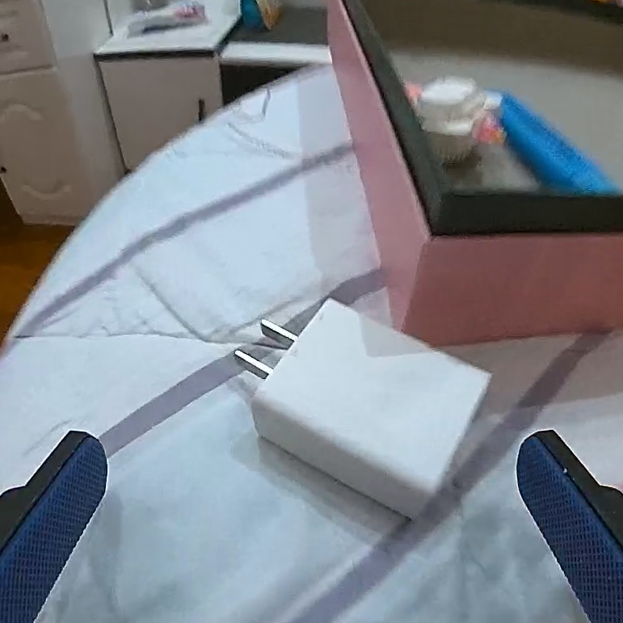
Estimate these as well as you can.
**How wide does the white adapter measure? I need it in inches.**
Close to 1.9 in.

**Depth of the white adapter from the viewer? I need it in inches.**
Depth: 4.5 in.

